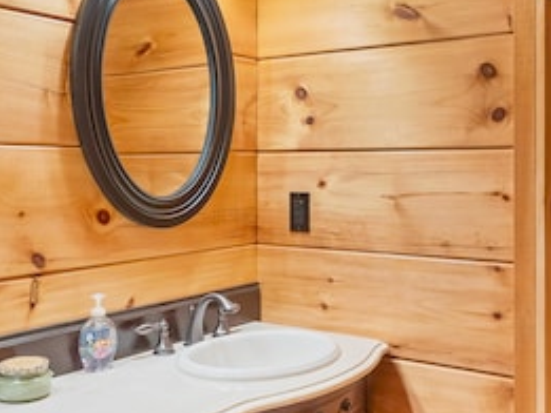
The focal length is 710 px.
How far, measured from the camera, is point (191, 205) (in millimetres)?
1784

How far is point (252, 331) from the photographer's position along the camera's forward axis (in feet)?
6.06

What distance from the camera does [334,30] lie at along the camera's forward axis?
1.83 metres

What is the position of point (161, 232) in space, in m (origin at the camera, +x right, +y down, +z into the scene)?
(-0.27, 0.06, 1.74)

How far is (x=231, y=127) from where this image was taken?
1883 mm

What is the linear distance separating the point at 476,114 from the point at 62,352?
3.40ft

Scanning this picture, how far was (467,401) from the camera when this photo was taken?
5.36 feet

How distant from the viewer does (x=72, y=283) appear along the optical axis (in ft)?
5.11

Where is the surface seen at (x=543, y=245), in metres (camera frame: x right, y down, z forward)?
(0.60, 0.09, 1.55)

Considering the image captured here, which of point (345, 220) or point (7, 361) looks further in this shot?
point (345, 220)

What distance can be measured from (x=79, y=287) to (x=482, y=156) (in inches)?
36.8

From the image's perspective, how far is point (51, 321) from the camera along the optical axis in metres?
1.52

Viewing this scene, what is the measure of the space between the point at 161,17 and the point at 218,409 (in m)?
0.93

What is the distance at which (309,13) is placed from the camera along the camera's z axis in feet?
6.15

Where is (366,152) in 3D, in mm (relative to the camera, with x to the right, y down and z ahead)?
(232, -138, 1781)

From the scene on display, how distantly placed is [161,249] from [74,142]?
35cm

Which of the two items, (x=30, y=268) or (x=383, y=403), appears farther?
(x=383, y=403)

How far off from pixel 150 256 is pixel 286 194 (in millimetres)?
418

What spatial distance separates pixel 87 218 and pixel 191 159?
12.9 inches

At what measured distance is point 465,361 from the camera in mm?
1635
